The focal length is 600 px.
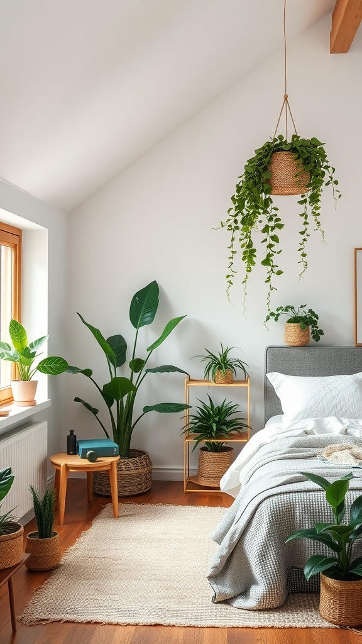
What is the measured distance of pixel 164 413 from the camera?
506cm

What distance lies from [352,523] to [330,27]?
4.02 meters

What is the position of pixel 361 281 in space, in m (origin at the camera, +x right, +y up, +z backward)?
(1.46, 0.33, -4.82)

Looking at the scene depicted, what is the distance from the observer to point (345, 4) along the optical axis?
4.13 metres

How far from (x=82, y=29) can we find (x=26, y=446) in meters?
2.46

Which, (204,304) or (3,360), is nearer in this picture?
(3,360)

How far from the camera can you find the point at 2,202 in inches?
143

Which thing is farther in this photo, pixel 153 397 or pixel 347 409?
pixel 153 397

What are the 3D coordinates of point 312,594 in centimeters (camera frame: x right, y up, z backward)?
(63, -130, -286)

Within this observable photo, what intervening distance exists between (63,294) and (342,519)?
3070 millimetres

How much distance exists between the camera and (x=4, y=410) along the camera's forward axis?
3.84 metres

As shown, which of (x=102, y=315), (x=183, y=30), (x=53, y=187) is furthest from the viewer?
(x=102, y=315)

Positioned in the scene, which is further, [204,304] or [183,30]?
[204,304]

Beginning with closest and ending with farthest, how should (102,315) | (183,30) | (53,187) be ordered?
(183,30) → (53,187) → (102,315)

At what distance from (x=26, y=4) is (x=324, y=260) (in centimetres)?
315

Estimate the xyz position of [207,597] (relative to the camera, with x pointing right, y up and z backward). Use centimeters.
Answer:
(12, -131, -286)

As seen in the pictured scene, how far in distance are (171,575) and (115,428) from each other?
5.69 feet

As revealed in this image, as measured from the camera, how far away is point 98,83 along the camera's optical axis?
3.49m

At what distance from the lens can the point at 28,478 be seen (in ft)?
12.9

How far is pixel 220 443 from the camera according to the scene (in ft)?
15.7

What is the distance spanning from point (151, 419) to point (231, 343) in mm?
933

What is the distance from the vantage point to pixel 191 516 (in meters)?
4.09

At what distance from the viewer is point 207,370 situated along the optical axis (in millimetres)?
4789
